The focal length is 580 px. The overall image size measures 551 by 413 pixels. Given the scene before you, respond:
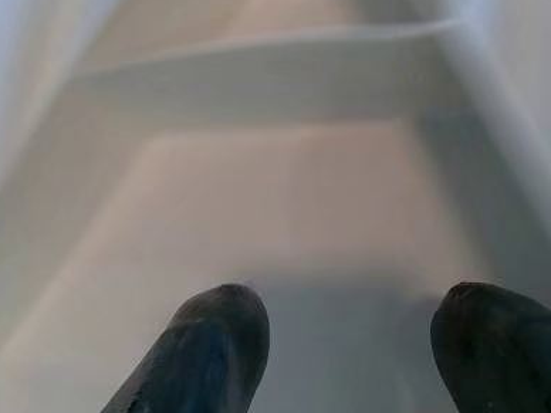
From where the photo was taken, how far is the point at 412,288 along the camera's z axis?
112mm

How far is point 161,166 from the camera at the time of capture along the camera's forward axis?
0.484ft

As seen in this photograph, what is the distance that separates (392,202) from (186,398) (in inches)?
2.65

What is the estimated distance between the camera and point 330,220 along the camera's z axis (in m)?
0.125

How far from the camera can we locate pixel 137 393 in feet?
0.225

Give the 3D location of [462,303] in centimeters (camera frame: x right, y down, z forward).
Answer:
(3.0, 1.5, 8.8)

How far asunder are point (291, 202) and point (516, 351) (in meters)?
0.069

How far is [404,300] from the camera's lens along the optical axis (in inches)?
4.42

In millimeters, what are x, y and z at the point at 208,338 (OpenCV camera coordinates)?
(-9, 18, 77)

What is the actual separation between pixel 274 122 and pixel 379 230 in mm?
36

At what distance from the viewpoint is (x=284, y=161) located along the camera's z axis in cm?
13.4

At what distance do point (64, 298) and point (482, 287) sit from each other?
0.106 metres

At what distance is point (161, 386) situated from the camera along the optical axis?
0.223 ft

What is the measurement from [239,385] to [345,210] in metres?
0.054

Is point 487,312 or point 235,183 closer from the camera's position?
point 487,312

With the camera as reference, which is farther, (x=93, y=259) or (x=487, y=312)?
(x=93, y=259)

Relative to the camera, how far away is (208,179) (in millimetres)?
142

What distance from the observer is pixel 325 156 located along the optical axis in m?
0.129

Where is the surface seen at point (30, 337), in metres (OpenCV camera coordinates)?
(-0.063, 0.034, 0.150)

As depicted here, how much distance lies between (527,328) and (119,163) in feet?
0.362
